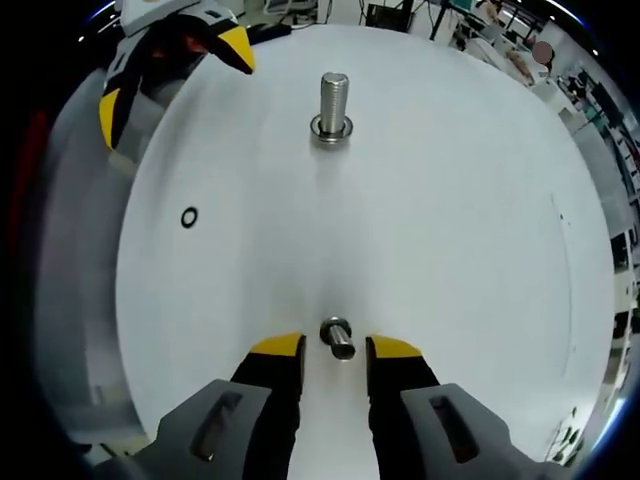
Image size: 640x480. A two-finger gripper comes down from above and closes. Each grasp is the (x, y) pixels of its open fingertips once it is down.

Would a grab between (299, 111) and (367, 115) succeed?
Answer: Yes

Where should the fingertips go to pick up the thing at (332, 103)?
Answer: [[307, 106], [360, 111]]

